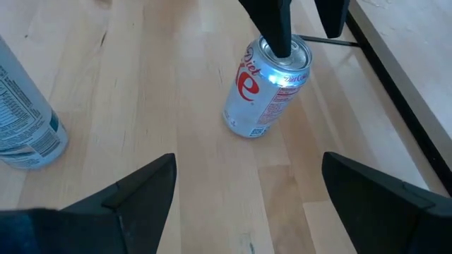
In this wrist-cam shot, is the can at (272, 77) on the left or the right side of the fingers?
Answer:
right
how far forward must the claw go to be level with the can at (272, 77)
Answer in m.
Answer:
0.115 meters
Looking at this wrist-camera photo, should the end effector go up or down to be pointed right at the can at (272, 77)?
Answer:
up
